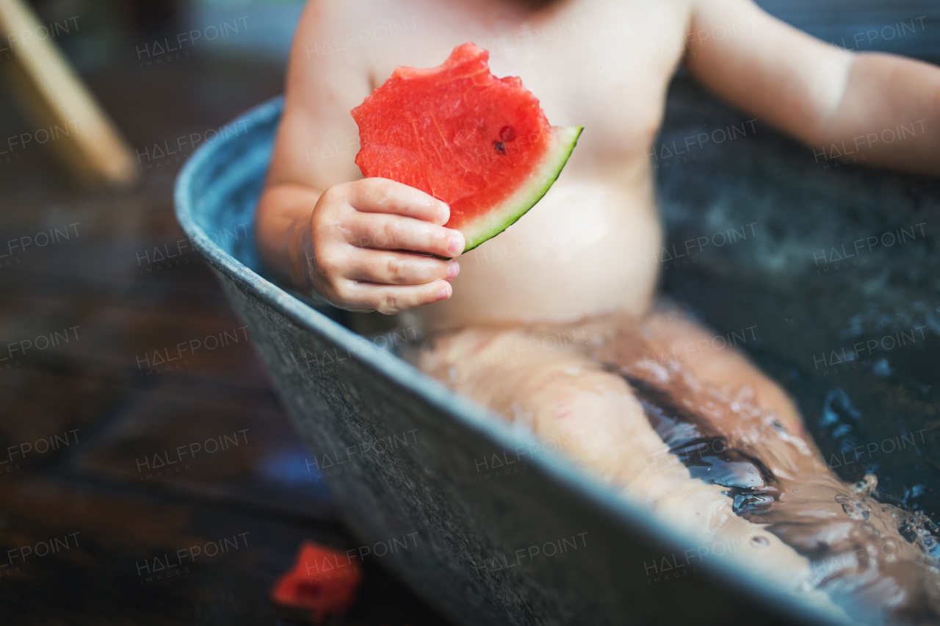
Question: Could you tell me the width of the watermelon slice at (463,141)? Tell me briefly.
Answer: That'd be about 9.5 centimeters.

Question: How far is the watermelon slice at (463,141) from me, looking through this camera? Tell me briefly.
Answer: Around 36.7 centimeters.

